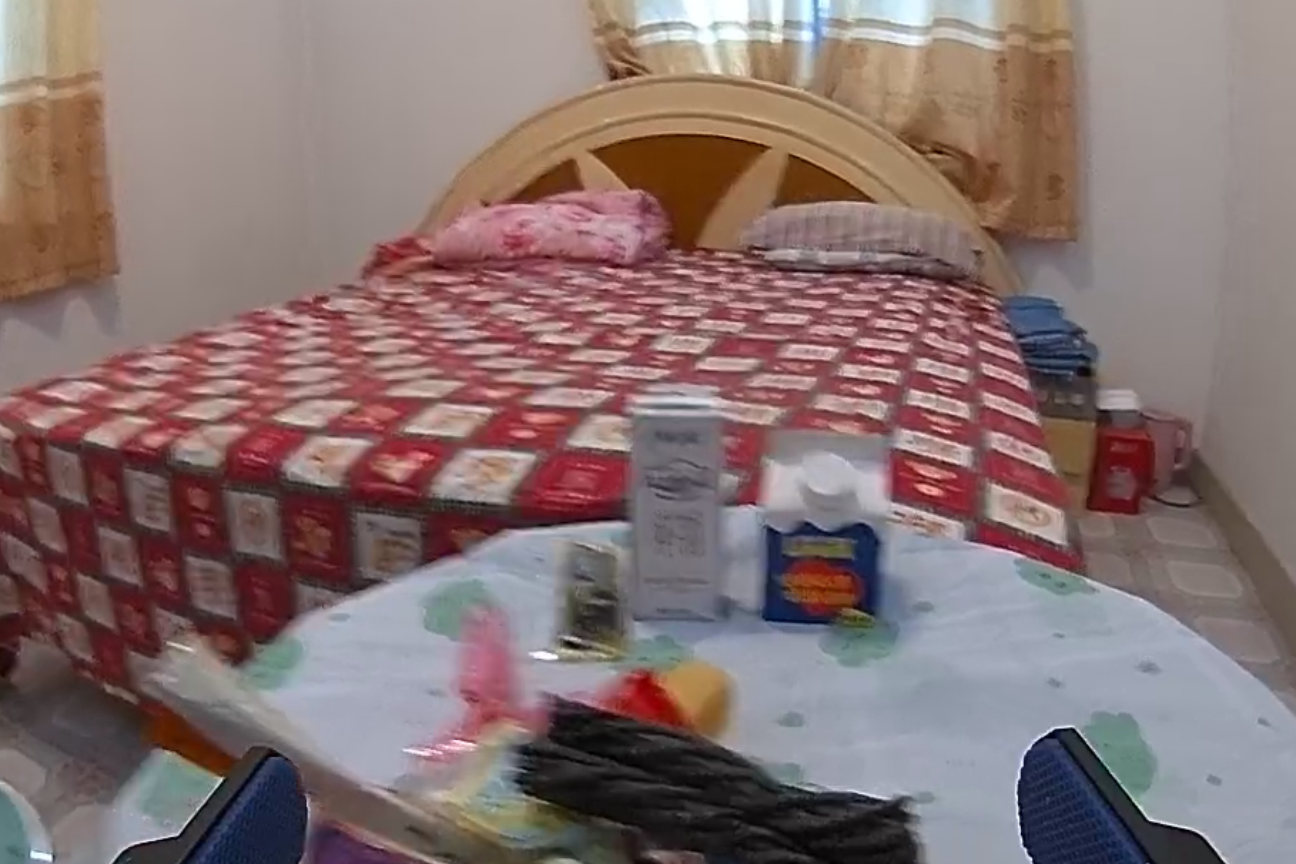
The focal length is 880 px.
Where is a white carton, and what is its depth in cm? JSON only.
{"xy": [680, 506], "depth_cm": 51.1}
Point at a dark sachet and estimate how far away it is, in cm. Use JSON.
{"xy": [595, 585], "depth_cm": 54.9}
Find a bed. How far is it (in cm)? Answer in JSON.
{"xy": [523, 407], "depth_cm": 95.0}
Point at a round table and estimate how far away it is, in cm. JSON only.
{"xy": [1165, 734], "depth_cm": 38.5}
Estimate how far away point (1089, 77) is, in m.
2.160
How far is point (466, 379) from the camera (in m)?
1.078
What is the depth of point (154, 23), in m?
2.211
